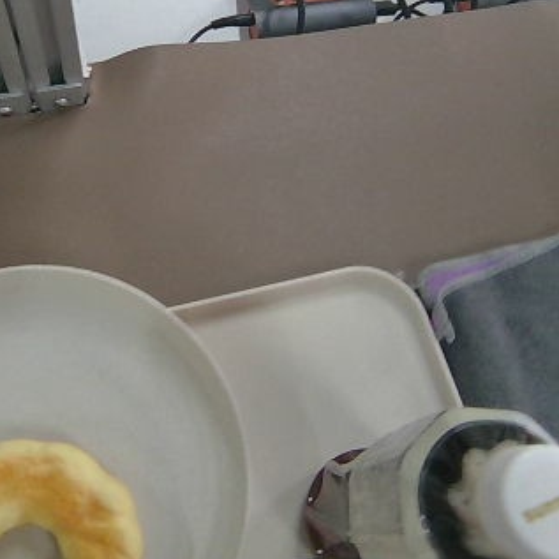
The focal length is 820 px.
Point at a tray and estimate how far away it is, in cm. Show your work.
Pixel: (328, 360)
Endpoints: (247, 447), (459, 402)
Apparent size = √((459 − 247)² + (447 − 402)²) = 217 px
Real size ≈ 10.7 cm
Distance from the camera = focal length × real size / apparent size = 820 × 10.7 / 217 = 40.4 cm
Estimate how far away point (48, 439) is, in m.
0.386
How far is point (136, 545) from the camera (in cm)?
36.5
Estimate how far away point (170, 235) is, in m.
0.451
